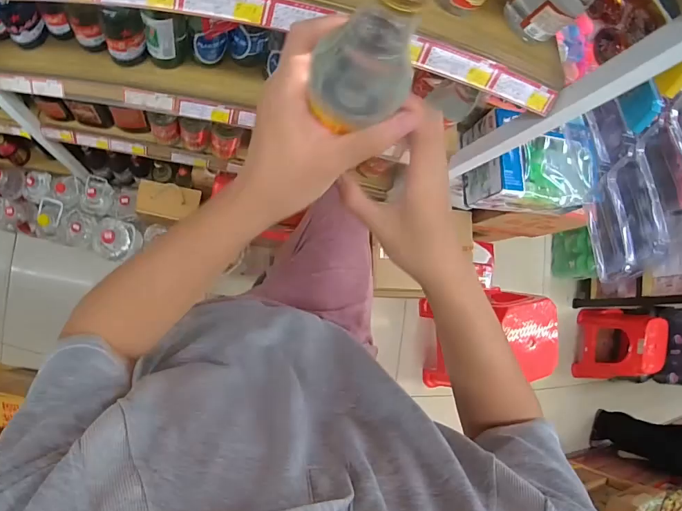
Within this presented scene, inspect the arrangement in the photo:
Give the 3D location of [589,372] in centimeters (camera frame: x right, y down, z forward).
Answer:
(138.7, 65.7, 199.9)

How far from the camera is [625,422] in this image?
2312 mm

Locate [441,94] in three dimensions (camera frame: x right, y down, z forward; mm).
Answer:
(169, -251, 640)

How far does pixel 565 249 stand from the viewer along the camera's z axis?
1976 mm

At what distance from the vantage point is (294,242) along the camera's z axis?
35.58 inches

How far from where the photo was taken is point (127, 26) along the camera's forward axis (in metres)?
0.496

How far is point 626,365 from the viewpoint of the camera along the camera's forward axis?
180.8 cm

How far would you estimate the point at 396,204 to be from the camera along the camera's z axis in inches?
13.73

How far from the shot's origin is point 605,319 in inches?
79.81

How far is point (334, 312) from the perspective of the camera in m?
0.720

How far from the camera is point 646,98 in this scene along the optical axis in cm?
40.9

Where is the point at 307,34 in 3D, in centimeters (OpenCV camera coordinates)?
(-1.7, -13.8, 24.1)
